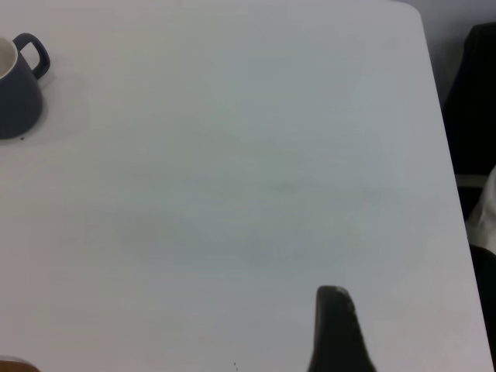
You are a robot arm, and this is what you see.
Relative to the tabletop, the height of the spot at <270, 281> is 0 mm.
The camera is 462 mm above the tabletop.
